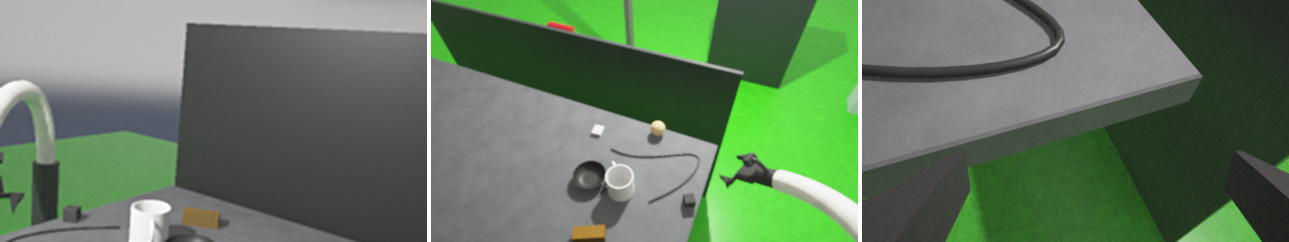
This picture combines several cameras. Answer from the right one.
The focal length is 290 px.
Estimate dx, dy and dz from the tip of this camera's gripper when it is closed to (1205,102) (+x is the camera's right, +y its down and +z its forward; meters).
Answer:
(0.277, -0.061, 0.533)

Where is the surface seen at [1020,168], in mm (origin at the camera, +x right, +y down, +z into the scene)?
(-219, 187, 1171)

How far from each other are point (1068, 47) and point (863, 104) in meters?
0.129

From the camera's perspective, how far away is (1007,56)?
0.197 m

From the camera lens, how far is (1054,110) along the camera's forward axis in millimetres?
173

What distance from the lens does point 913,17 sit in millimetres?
215

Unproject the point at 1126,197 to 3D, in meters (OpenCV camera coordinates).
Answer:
(0.194, 0.292, 1.122)

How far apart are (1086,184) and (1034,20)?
3.220 feet

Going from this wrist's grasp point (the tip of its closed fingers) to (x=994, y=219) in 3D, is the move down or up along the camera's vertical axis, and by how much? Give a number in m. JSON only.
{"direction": "down", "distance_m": 0.330}

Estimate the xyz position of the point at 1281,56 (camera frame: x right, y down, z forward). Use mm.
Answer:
(320, -100, 458)

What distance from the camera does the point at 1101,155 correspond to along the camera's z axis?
1.222 metres

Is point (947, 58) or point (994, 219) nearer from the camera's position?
point (947, 58)

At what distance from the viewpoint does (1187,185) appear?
0.801m

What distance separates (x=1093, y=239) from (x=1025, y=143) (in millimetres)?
939

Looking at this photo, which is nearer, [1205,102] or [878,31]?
[878,31]

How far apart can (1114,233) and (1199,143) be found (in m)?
0.505

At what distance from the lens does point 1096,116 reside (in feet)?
0.616

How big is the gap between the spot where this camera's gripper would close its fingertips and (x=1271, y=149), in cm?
52.9

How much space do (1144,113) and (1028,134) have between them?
0.085m

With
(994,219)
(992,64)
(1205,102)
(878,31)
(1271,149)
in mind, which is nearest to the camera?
(992,64)

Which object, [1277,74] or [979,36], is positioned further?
[1277,74]

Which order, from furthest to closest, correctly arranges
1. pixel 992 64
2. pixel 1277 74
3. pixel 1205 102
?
pixel 1205 102 → pixel 1277 74 → pixel 992 64

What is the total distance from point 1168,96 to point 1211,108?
490 millimetres

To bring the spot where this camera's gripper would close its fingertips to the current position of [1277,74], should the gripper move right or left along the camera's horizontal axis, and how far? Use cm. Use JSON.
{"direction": "right", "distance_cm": 31.4}

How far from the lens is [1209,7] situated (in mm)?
565

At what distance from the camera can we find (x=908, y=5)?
22.4 cm

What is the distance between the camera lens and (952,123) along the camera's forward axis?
164mm
